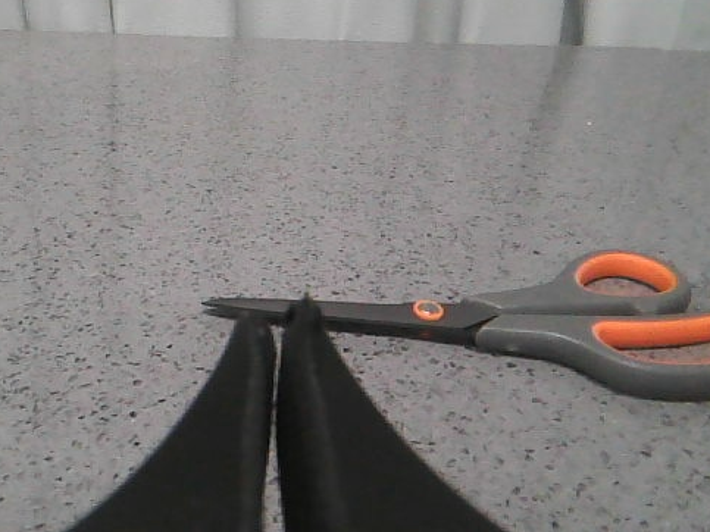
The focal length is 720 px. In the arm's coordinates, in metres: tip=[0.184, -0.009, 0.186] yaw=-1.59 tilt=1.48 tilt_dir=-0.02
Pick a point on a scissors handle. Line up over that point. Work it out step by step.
Scissors handle: pixel (566, 294)
Spot straight below the gripper: below the picture
Offset right in the picture: about 0.114 m
Offset up in the picture: about 0.134 m
Picture right, in the arm's axes = (cos(yaw), sin(yaw)) = (cos(-1.59), sin(-1.59)) = (-0.019, -1.000)
Picture up, in the arm's axes = (-sin(yaw), cos(yaw)) = (1.000, -0.019)
Move = offset right * picture right + offset up * picture up = 0.114 * (-0.019, -1.000) + 0.134 * (1.000, -0.019) = (0.132, -0.117) m
Goal = tip + move = (0.184, -0.009) + (0.132, -0.117) = (0.316, -0.126) m
Distance to move = sqrt(0.132^2 + (-0.117)^2) = 0.176 m
Already lined up (within 0.02 m)? 0.176 >= 0.02, so no
